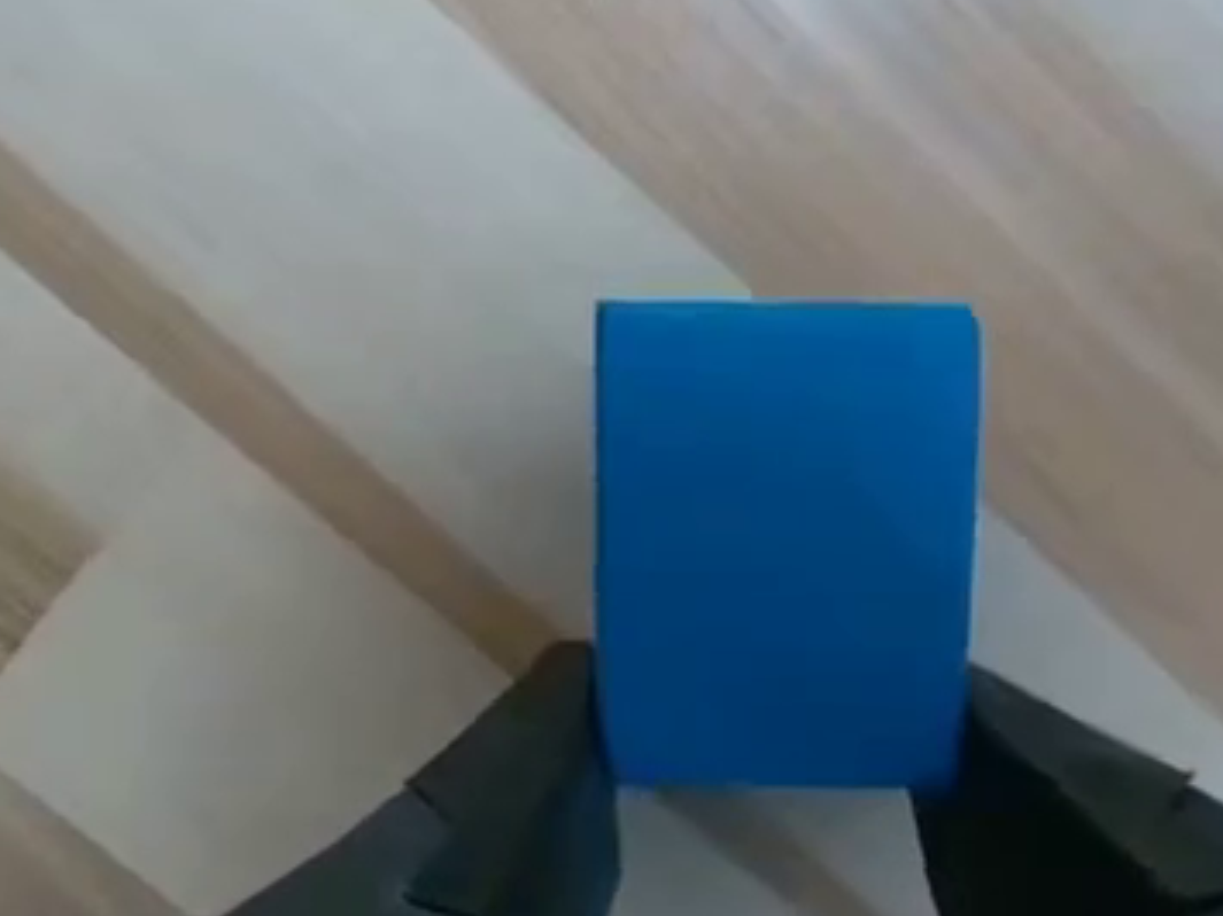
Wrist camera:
Prompt: Measure the width of the small bright-blue block seen at [783, 408] from the image. Give it in centimetres.
Response: 2.7

